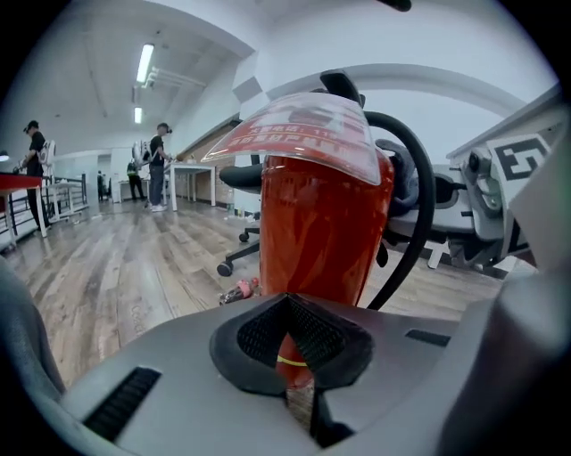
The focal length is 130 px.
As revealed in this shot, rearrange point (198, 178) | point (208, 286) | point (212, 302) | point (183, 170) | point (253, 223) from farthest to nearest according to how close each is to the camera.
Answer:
point (198, 178)
point (183, 170)
point (253, 223)
point (208, 286)
point (212, 302)

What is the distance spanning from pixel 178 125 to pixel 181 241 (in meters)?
5.002

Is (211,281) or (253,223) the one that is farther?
(253,223)

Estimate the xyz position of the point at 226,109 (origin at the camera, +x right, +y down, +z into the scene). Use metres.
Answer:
(-0.934, -1.855, 1.615)

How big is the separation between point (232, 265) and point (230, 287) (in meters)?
0.104

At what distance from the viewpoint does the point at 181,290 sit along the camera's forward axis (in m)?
0.401

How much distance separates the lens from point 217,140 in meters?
2.060

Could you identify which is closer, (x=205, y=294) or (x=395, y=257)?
(x=205, y=294)

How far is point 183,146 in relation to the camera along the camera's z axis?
2908 millimetres

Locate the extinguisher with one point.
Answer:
(322,223)

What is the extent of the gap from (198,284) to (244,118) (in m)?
1.798

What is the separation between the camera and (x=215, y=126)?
184.4cm

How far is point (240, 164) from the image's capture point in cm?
148.3

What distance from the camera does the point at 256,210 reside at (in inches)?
59.20

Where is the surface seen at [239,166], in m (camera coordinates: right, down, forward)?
(-0.554, -0.741, 1.496)

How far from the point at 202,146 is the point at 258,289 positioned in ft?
10.713

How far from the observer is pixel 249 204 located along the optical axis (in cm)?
153.0

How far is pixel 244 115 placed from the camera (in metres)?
1.332
